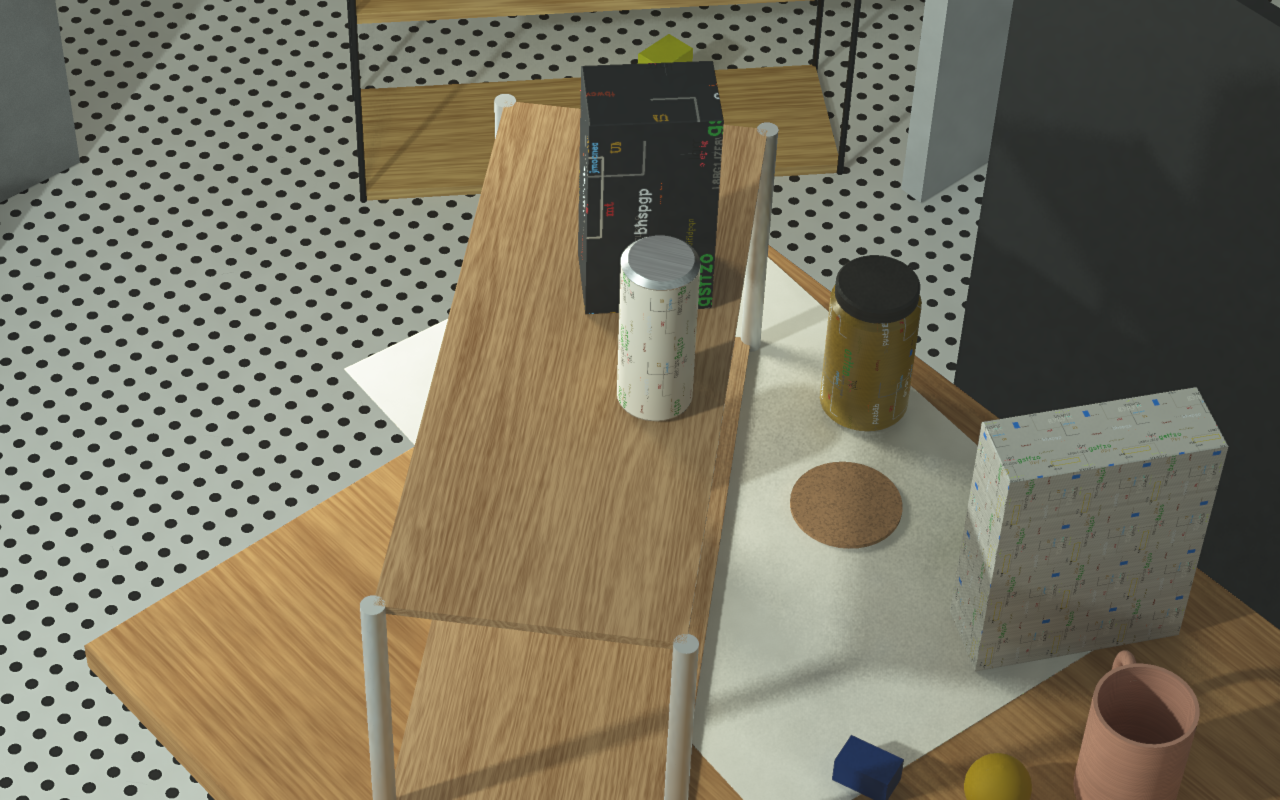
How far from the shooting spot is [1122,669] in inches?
77.87

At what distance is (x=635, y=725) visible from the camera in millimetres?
2044

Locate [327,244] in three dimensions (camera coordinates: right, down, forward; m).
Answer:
(-0.418, -0.208, 3.735)

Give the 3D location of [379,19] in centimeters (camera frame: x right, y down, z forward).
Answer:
(-33.4, -48.8, 357.9)

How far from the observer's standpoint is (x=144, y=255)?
3.710 m

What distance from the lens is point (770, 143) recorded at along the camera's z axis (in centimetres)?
216.5

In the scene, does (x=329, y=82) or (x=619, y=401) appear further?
(x=329, y=82)

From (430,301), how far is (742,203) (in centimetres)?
159.9

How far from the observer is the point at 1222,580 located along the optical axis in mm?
2689

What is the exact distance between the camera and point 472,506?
1884 millimetres

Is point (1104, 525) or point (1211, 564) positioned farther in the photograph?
point (1211, 564)

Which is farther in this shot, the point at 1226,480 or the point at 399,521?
the point at 1226,480

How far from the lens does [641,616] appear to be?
1.821 meters

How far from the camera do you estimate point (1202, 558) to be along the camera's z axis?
8.847ft

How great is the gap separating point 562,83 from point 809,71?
1.163ft

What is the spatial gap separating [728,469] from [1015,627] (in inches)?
11.14

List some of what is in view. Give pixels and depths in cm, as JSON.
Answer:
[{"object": "mug", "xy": [1139, 718], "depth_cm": 202.1}, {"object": "block", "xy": [867, 769], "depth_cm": 200.2}]

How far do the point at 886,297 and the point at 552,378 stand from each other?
1.099 feet
